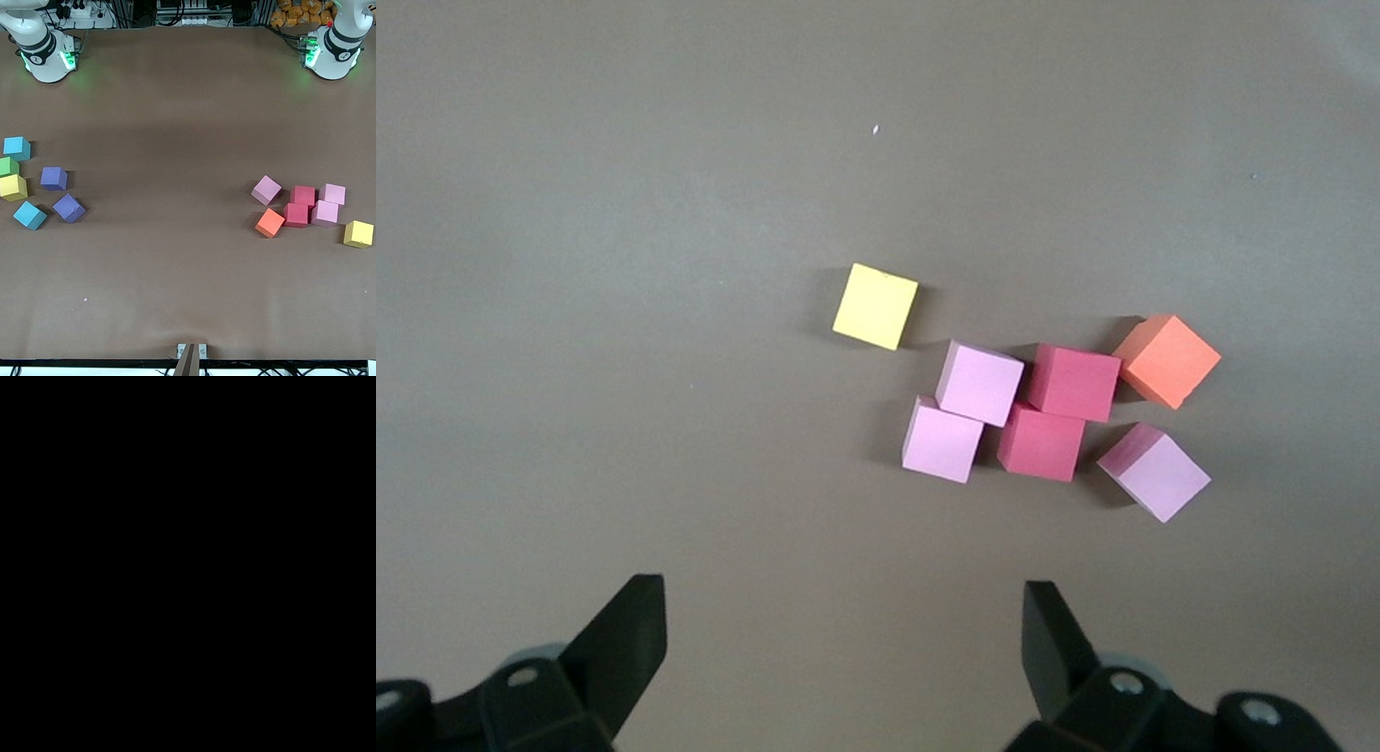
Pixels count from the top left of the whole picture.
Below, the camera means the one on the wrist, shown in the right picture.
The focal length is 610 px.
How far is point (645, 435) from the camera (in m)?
0.61
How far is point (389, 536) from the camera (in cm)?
63.2
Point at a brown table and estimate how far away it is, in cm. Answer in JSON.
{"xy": [612, 235], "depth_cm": 58.8}
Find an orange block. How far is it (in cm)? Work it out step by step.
Position in the image: (1167, 361)
Edges: (1129, 331), (1193, 389)
Size in the image = sqrt((1193 - 1129)^2 + (389 - 331)^2) = 86 px
Physical size: about 7.9 cm
Depth = focal length * physical size / size in the image = 610 * 7.9 / 86 = 56.0 cm
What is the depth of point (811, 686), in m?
0.65
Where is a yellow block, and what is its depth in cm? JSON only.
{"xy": [878, 306], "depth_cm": 53.6}
